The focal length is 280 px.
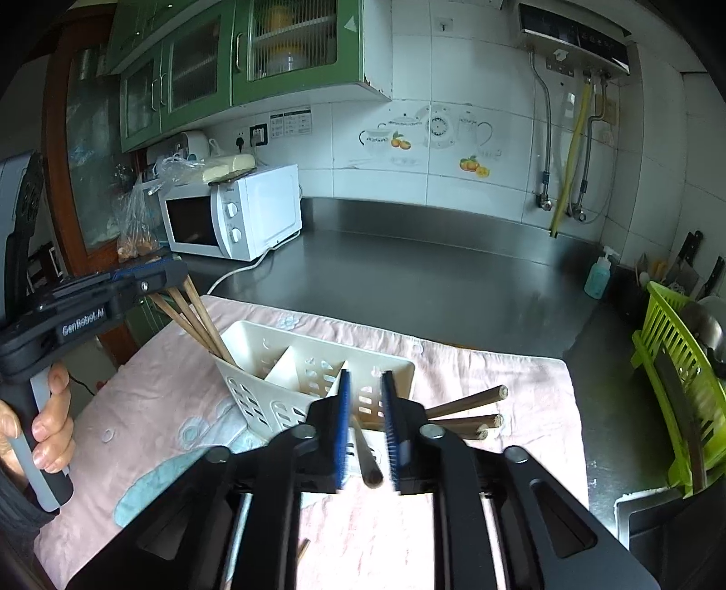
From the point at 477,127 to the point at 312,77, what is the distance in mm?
513

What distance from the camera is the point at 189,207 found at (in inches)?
28.70

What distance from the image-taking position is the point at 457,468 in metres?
0.060

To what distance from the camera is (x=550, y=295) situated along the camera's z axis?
2.098 ft

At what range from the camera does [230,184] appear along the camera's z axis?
629 millimetres

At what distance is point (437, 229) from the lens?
889 mm

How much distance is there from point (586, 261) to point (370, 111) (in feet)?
2.961

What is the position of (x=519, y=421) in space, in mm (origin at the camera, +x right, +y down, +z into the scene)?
(222, 158, 327)

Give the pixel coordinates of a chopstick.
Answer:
(365, 454)

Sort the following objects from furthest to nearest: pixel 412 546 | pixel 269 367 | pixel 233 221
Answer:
pixel 233 221 → pixel 269 367 → pixel 412 546

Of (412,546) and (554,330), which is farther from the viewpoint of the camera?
(554,330)

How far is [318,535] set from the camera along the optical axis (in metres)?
0.218

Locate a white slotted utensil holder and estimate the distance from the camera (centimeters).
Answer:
(313,363), 28.0 centimeters

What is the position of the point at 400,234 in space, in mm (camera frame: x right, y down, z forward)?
(135, -256, 939)

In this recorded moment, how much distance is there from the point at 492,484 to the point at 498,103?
0.946 meters

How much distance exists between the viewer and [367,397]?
0.273 metres

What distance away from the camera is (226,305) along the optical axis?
1.862ft

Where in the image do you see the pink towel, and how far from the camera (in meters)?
(499, 377), 0.397 meters

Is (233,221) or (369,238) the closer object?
(233,221)

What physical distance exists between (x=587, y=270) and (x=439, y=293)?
0.646m
